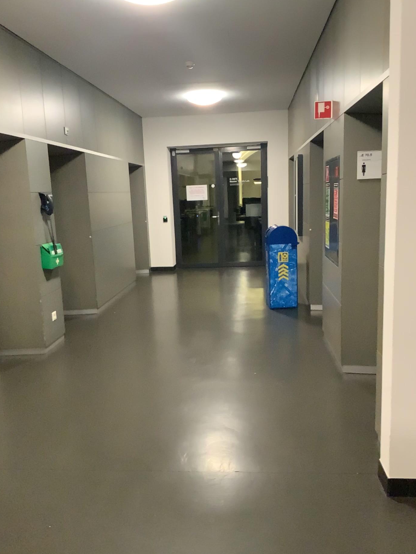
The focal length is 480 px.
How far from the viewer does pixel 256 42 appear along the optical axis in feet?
15.4

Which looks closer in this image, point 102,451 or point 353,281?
point 102,451

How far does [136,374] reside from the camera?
4.13m

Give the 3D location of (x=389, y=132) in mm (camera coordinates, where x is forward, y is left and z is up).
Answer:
(2130, -806, 642)

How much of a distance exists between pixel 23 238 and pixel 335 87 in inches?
123

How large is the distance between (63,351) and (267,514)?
9.83 ft

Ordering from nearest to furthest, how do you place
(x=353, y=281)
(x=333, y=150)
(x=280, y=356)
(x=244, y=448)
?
(x=244, y=448)
(x=353, y=281)
(x=333, y=150)
(x=280, y=356)

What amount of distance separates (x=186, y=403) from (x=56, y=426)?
0.90 m

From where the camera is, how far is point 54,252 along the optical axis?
4.86 m

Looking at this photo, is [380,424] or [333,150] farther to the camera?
[333,150]

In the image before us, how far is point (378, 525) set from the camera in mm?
2194

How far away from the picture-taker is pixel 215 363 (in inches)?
171

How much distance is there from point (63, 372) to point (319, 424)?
7.39 ft

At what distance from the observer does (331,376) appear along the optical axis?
3923 mm

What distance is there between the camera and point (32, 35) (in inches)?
167

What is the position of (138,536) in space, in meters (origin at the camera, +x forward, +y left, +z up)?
(2.19, 0.31, -1.17)

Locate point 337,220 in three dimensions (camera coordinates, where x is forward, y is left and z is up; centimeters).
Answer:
(386, -104, 45)

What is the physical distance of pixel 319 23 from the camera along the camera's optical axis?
13.7ft

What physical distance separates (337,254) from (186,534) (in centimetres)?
244

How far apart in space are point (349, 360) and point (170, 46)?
343 cm

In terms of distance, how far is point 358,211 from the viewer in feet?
12.4

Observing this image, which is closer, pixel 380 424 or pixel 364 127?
pixel 380 424

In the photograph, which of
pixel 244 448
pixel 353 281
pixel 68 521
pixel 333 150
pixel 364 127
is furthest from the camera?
pixel 333 150
